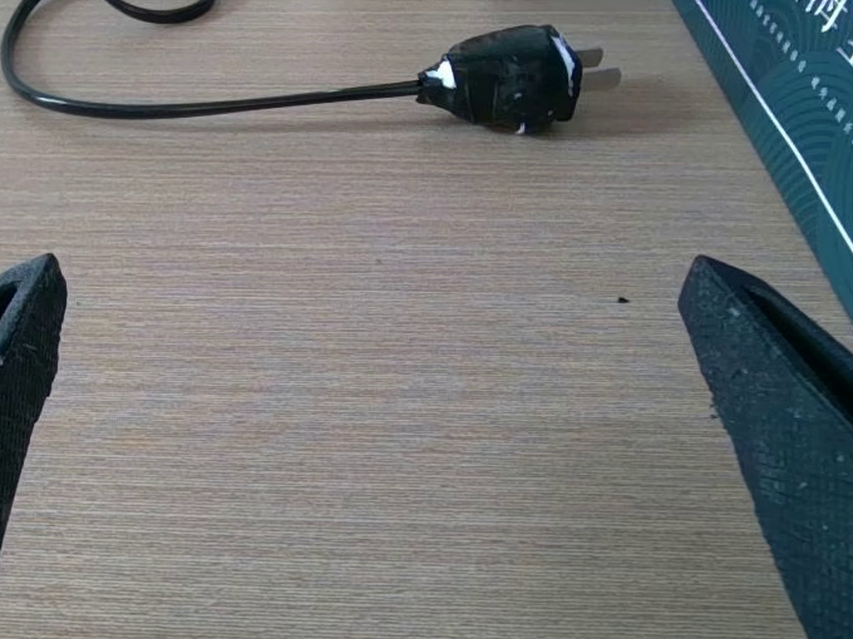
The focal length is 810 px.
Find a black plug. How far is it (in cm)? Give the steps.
Pixel: (504, 79)
Edges: (420, 79), (619, 79)
Size in the image = 619 - 420 = 199 px
Real size ≈ 5.9 cm
Distance = focal length · real size / size in the image = 810 · 5.9 / 199 = 24.0 cm
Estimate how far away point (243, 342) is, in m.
0.187
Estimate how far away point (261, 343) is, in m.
0.186
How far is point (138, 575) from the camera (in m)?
0.148
